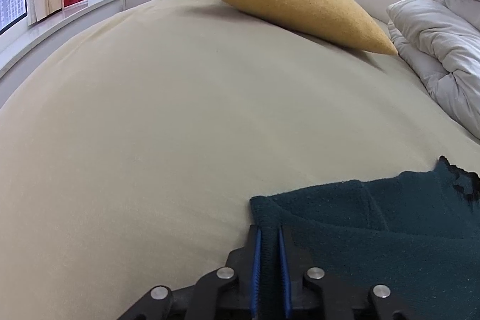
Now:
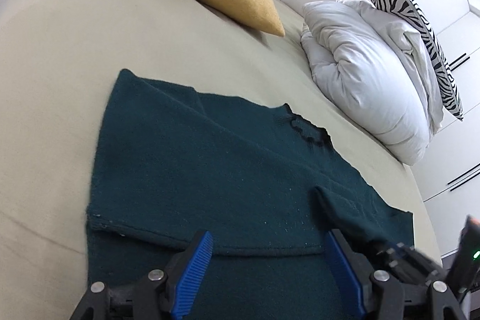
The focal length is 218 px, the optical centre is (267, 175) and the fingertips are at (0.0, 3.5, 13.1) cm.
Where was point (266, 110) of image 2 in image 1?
[432, 176]
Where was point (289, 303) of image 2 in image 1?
out of view
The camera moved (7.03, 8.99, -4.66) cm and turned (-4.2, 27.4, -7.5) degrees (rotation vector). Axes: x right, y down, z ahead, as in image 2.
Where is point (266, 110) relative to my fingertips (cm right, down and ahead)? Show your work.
Same point in image 1: (432, 176)
Lens distortion: too large to triangulate
Depth by eye: about 28.2 cm
Right of the camera: about -0.2 cm
Down from the camera: about -8.6 cm
From the fingertips = (right, down, depth) - fingertips = (-0.2, -8.6, 28.2) - (0.0, 3.5, 13.1) = (-0.2, -12.1, 15.1) cm
Between the fingers? no
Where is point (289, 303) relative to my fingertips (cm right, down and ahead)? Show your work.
Same point in image 1: out of view, so can't triangulate
Depth by eye: about 16.3 cm
Right of the camera: about 1.8 cm
Down from the camera: about 11.0 cm
From the fingertips = (right, down, depth) - fingertips = (1.8, 11.0, 16.3) - (0.0, 3.5, 13.1) = (1.8, 7.5, 3.2) cm
Between the fingers? no
